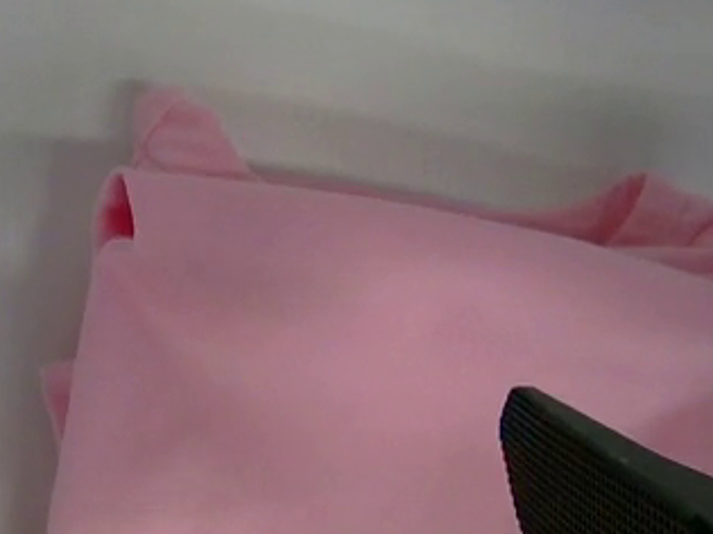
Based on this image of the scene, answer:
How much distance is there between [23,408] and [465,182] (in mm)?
145

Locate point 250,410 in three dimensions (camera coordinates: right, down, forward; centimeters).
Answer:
(-2.7, 3.6, 21.9)

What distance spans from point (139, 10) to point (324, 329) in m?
0.096

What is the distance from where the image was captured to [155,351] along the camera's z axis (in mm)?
205

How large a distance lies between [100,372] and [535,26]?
0.171 m

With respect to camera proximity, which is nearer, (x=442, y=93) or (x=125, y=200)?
(x=125, y=200)

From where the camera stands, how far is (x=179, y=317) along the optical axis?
205mm

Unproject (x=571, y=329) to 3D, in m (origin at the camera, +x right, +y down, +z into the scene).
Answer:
(0.055, 0.016, 0.239)

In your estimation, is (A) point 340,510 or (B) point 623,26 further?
(B) point 623,26

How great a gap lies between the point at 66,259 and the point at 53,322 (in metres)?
0.017

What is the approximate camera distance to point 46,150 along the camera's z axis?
0.732 feet

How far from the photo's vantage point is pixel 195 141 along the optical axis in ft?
0.764

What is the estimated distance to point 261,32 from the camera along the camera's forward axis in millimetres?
245

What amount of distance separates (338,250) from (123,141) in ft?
0.217

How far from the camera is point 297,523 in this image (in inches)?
9.07

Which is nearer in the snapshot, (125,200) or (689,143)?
(125,200)

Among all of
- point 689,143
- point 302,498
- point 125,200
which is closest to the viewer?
point 125,200

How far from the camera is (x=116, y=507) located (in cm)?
20.5

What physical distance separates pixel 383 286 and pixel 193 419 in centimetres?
5.7

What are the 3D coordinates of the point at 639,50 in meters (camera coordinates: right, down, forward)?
(0.090, -0.069, 0.301)

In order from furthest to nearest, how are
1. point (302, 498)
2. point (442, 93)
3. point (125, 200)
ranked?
point (442, 93), point (302, 498), point (125, 200)

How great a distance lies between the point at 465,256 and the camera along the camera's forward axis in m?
0.223

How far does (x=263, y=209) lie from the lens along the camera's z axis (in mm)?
209
